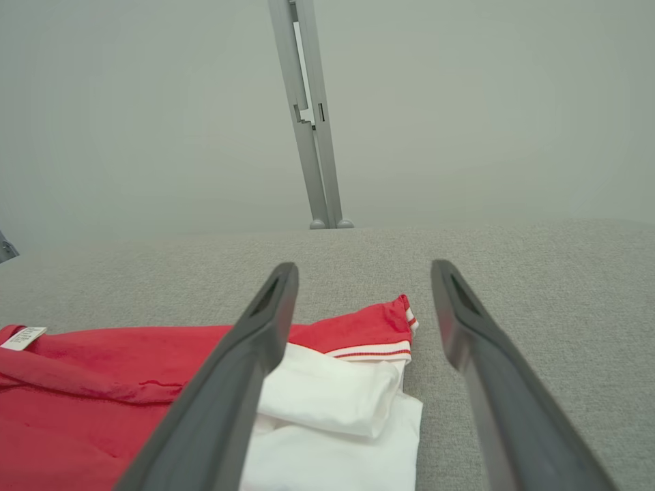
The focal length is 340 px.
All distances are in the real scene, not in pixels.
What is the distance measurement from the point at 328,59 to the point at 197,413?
683 millimetres

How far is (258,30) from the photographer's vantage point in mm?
638

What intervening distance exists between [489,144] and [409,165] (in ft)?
0.530

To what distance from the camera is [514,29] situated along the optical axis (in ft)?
1.777

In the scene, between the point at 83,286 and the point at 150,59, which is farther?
the point at 150,59

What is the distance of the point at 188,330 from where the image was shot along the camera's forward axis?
32.3cm

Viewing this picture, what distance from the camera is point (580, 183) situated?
64.3cm

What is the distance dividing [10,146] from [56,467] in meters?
0.997

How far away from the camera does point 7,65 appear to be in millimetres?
771

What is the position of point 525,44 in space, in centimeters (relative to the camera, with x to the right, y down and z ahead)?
(34.3, -34.8, 54.8)

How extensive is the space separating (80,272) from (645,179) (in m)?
0.998

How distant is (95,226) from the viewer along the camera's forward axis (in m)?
0.969

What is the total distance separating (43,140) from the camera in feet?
2.809

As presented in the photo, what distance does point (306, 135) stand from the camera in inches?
28.35

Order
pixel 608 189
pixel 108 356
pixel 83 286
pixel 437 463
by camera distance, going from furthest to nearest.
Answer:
pixel 608 189
pixel 83 286
pixel 108 356
pixel 437 463

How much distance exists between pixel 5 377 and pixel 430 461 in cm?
36.1

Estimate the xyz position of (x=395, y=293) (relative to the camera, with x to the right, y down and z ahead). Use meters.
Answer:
(0.069, 0.048, 0.334)

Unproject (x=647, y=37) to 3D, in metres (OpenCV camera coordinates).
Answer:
(0.536, -0.352, 0.503)

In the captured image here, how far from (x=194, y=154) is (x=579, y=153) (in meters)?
0.818

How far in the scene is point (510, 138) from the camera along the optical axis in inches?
24.73

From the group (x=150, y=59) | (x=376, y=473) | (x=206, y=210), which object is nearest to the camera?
(x=376, y=473)

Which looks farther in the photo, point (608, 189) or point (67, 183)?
point (67, 183)
